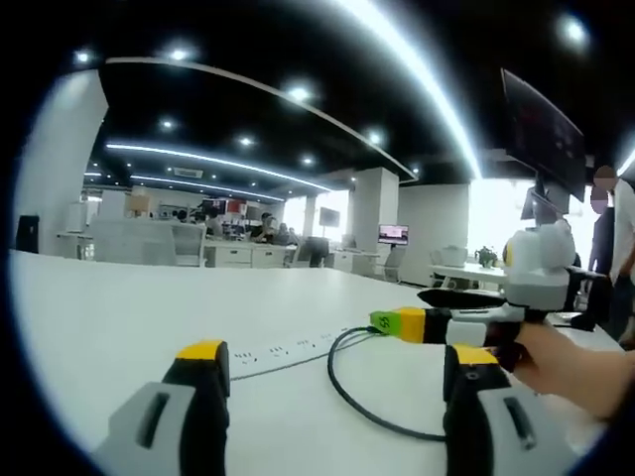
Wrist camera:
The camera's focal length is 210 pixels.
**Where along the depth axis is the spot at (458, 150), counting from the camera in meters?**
3.15 meters

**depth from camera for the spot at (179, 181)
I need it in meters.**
4.68 meters

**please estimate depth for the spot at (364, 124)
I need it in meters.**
3.08 meters

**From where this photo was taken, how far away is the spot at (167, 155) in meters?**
3.55 meters

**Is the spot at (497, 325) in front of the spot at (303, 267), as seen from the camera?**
Yep

